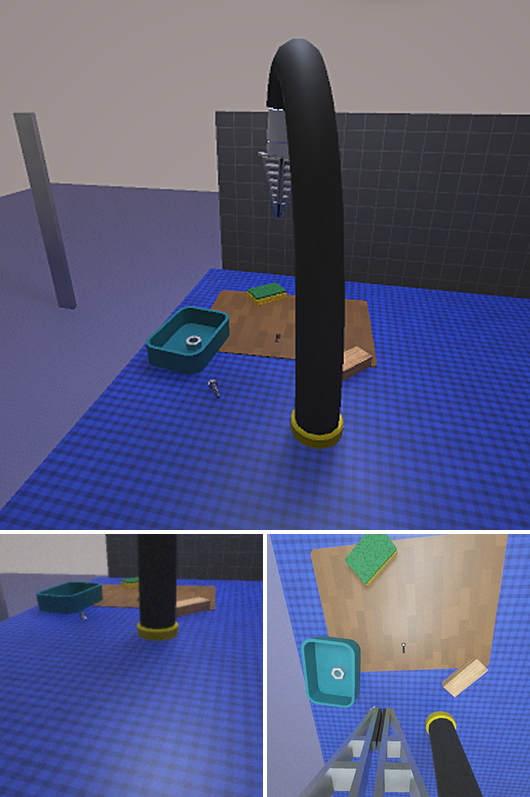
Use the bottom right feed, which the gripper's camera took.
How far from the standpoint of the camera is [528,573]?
318mm

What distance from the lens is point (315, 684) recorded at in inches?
16.85

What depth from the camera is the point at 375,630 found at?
1.240ft

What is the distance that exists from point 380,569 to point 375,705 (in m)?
0.358

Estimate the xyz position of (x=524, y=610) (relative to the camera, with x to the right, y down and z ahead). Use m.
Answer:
(0.294, -0.127, 0.343)

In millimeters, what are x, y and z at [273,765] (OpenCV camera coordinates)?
(-1479, 1189, 1733)

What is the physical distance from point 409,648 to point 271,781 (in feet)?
8.663

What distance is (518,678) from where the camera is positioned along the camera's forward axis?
1.306 feet

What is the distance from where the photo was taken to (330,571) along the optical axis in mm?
339

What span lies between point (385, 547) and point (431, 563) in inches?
4.05

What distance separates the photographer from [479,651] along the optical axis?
1.240 feet

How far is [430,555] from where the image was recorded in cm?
31.7

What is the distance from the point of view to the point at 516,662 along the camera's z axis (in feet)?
1.260

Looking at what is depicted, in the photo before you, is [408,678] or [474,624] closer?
[474,624]

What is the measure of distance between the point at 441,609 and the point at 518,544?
18.9 centimetres

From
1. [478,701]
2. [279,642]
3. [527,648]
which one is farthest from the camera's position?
[279,642]

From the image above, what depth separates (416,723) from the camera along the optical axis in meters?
0.471

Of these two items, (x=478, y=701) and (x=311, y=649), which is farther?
(x=478, y=701)

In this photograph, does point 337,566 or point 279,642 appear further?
point 279,642

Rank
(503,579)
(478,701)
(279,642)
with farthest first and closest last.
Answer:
(279,642) > (478,701) > (503,579)

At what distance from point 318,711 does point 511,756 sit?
65.8cm

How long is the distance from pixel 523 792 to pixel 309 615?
931 mm

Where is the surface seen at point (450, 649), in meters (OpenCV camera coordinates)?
(0.134, -0.041, 0.382)
